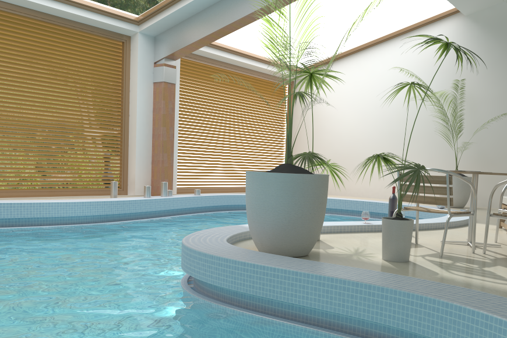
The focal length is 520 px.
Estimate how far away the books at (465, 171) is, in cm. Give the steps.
Edge pixels: (449, 171), (480, 171)
Physical span ≈ 29.8 cm
Span in the image = 480 - 449 = 31 px
Depth = focal length · physical span / span in the image = 520 · 29.8 / 31 = 499.9 cm
